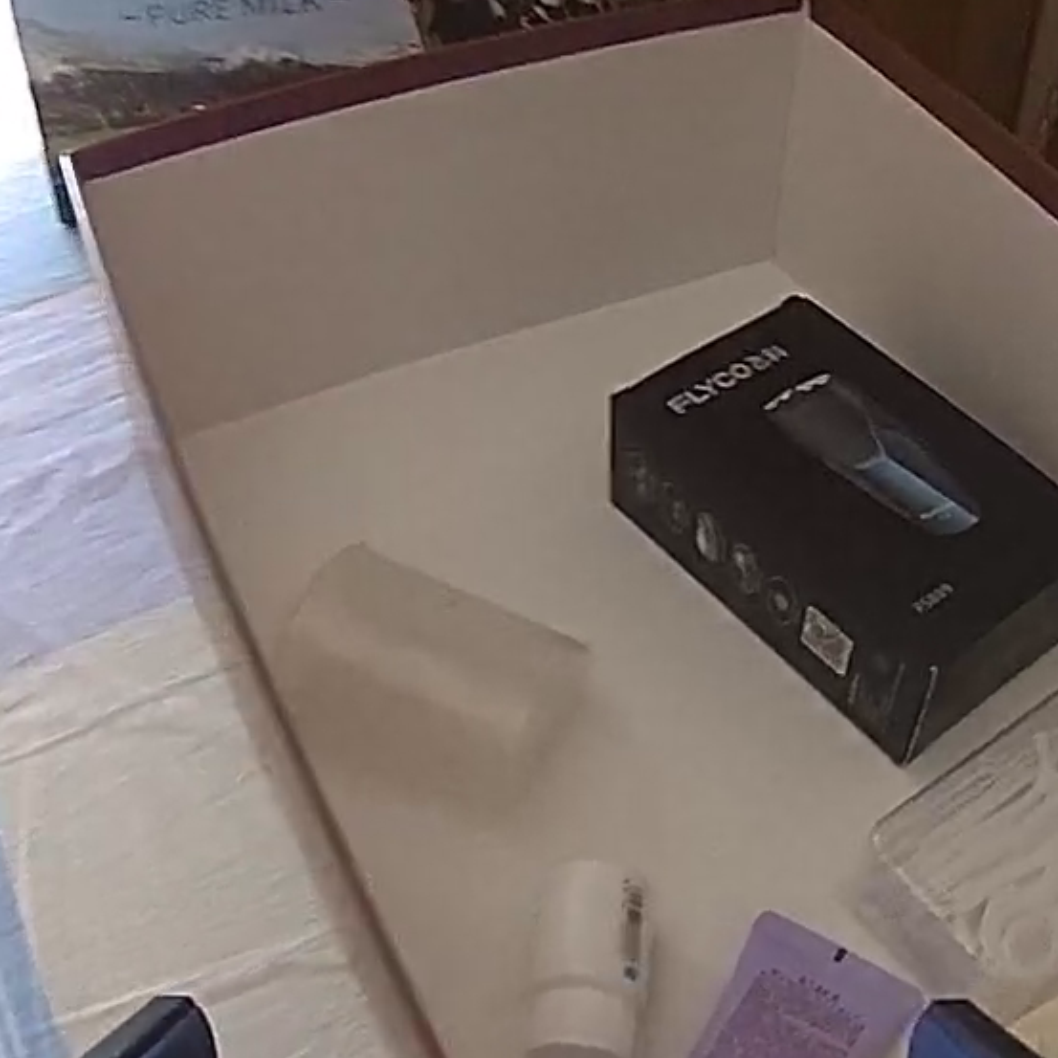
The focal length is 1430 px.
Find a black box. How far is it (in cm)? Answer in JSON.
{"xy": [831, 498], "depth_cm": 37.2}
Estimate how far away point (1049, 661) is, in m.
0.393
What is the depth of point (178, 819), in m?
0.365
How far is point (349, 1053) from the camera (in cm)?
32.7
